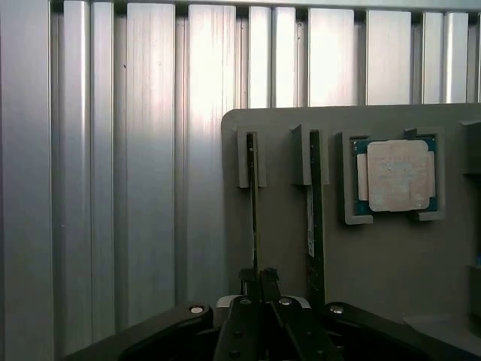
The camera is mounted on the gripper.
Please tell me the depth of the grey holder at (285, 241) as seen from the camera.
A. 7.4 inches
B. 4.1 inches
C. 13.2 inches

A.

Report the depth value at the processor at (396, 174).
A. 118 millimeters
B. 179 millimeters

B.

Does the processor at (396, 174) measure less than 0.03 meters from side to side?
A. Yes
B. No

B.

